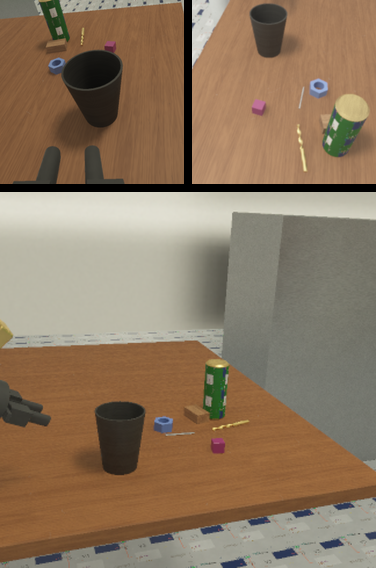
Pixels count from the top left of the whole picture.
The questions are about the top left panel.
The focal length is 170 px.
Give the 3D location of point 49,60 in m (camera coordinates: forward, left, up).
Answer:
(0.488, 0.120, 0.091)

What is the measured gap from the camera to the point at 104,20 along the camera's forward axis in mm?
592

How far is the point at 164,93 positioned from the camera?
34.1 cm

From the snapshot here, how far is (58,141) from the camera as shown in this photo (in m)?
0.31

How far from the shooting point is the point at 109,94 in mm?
239

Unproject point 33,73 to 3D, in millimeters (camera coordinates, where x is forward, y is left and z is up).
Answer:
(456, 157, 48)

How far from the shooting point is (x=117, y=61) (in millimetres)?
263

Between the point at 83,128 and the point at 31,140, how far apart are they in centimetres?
9.9

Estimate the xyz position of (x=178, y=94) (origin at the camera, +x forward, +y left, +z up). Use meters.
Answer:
(0.333, -0.163, -0.005)

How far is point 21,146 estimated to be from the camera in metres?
0.31

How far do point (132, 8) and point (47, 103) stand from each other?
0.47 metres

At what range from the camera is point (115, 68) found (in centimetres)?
27.5

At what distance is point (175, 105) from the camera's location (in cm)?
31.9

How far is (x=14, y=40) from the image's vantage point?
2.002ft

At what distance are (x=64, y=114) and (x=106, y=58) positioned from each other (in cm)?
14.3

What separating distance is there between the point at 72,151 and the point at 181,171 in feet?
0.53

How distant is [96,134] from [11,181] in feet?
0.51
